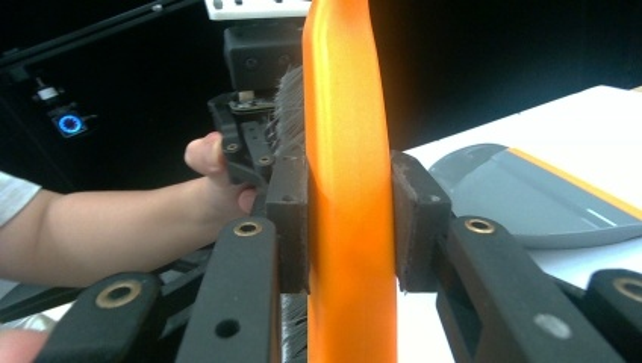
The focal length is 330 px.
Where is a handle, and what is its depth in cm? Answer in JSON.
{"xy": [349, 188], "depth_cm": 8.6}
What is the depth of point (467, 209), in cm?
33.5
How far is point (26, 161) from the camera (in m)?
0.955
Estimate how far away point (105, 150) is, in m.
1.019
